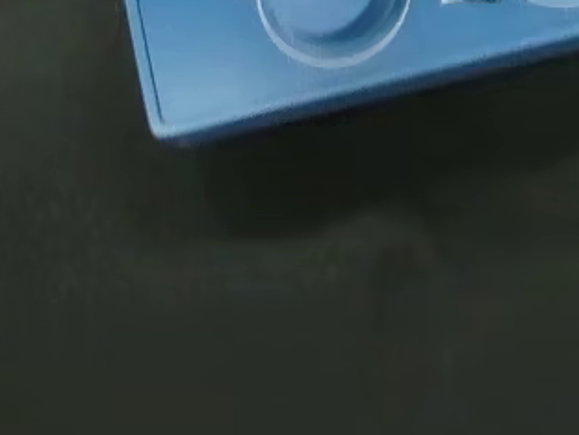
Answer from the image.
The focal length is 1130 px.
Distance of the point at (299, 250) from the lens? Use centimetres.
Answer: 31.1
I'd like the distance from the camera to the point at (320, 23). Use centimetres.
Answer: 29.9
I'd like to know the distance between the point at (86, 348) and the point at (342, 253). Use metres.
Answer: 0.076
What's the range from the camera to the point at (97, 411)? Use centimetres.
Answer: 31.1
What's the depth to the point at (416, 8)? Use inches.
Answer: 11.8
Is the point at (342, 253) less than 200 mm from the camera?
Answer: no
